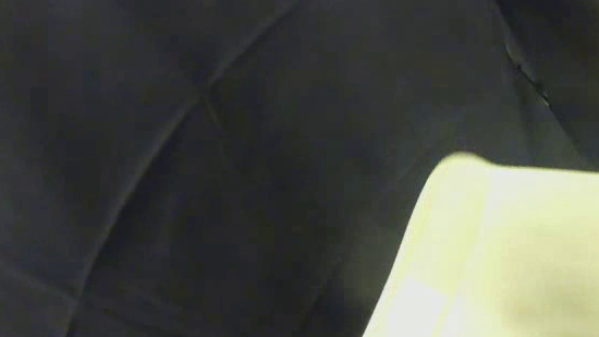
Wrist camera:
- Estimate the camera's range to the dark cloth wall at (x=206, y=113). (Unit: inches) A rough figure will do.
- About 18 in from the camera.
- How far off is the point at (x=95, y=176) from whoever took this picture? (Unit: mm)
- About 392 mm.
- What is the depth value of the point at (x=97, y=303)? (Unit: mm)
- I'd say 397 mm.
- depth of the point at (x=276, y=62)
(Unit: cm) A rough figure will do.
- Approximately 49 cm.
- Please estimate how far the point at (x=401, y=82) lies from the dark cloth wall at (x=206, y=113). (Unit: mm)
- roughly 324 mm
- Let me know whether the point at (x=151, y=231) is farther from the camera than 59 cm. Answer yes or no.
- No.
